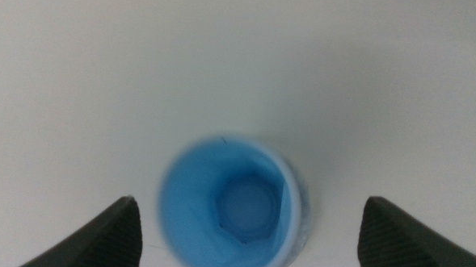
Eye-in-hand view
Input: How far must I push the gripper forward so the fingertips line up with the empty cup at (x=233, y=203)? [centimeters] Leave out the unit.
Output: 11.7
